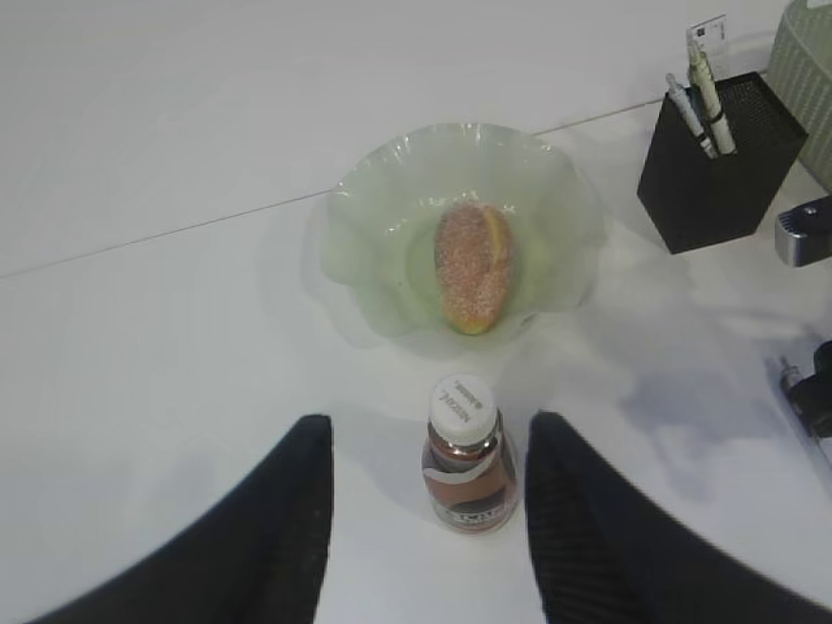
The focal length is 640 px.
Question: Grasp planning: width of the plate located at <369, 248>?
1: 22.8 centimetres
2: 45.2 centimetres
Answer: 1

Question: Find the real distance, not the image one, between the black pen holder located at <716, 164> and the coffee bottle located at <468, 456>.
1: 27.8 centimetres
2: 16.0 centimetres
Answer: 1

